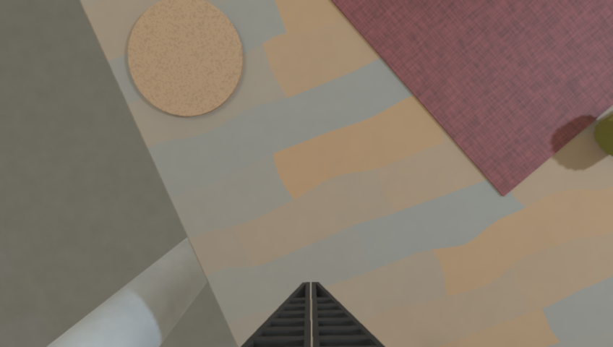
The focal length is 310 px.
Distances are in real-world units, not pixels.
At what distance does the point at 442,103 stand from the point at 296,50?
0.118 meters

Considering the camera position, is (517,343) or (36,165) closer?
(517,343)

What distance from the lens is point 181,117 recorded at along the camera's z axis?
0.242 meters

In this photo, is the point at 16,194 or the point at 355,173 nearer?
the point at 355,173

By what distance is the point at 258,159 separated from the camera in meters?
0.244

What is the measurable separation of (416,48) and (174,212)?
116.5 centimetres

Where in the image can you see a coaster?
(185, 56)

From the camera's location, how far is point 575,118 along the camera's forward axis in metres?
0.233

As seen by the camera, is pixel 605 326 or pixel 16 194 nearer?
pixel 605 326

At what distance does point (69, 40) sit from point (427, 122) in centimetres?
139.6

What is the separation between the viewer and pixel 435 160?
0.241m

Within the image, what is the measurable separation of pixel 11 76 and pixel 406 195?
1.545 meters

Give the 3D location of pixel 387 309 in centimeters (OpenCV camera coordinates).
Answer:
(6.7, 11.3, 25.6)

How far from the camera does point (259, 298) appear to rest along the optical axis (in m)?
0.257

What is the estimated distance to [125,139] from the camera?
117.4cm

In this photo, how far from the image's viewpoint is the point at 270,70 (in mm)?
236

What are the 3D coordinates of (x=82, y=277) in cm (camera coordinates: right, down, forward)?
(-89.9, 42.0, 123.9)

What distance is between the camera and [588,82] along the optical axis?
9.07 inches
